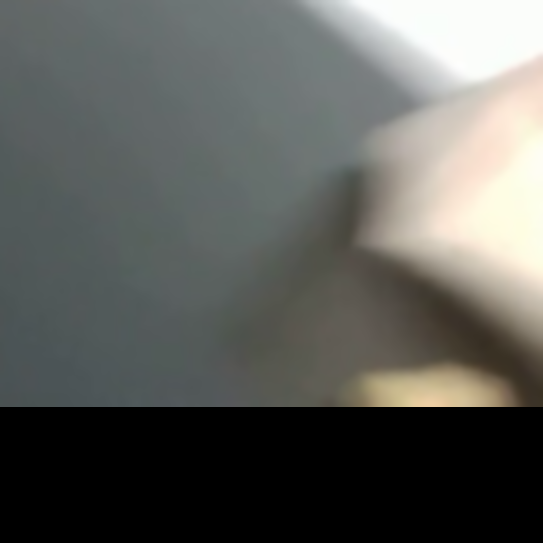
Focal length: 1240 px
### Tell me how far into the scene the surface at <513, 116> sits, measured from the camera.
Somewhere near 49.5 cm.

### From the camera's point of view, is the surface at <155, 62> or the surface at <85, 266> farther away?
The surface at <155, 62> is the farther one.

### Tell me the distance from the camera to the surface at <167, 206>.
Its depth is about 41.2 cm.

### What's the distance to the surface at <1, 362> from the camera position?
Looks like 31.1 cm.

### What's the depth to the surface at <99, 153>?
Maybe 40.8 cm.

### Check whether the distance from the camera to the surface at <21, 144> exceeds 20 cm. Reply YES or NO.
YES

